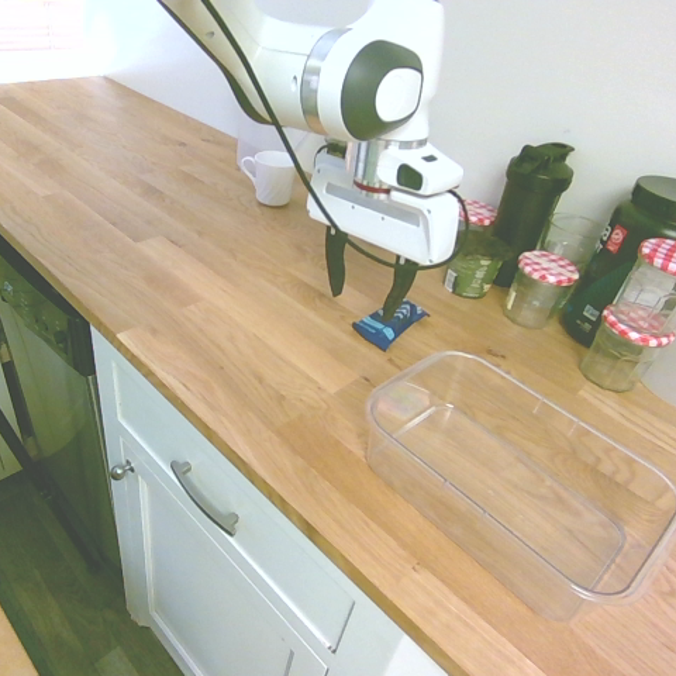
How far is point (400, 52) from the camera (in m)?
0.484
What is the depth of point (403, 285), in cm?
65.5
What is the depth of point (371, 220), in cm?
64.0
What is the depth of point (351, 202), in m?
0.655
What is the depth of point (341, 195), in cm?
66.6
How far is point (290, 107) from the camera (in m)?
0.522
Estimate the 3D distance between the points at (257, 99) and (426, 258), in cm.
24.3
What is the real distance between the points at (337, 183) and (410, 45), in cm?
18.2
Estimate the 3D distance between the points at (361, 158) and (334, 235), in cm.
12.9
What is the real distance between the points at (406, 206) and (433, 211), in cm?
3.8
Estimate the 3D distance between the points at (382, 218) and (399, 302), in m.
0.108
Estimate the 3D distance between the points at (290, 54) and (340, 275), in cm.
29.3
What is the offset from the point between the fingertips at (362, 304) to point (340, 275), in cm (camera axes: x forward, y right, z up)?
0.7, -2.9, 4.0
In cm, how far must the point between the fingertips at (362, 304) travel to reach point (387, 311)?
5.2
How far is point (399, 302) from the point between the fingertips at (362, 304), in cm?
5.8
